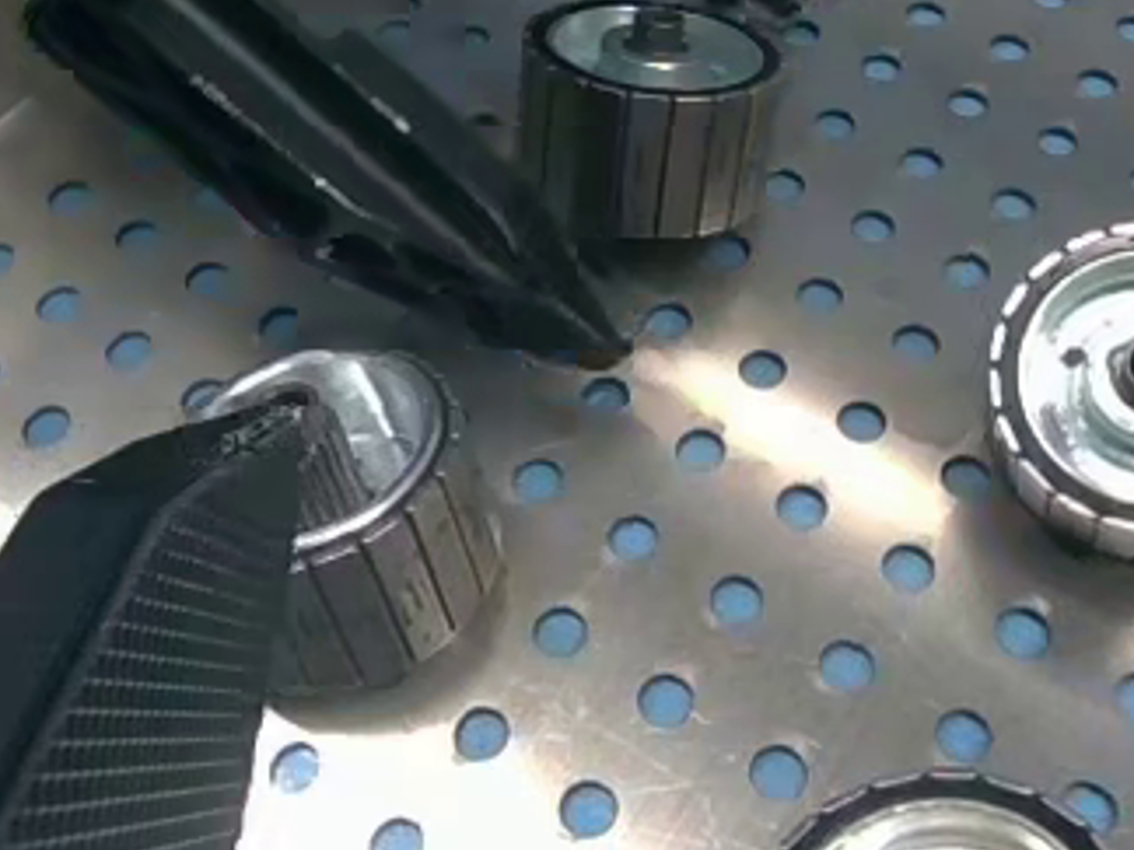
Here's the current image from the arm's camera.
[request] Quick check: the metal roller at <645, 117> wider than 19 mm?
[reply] Yes.
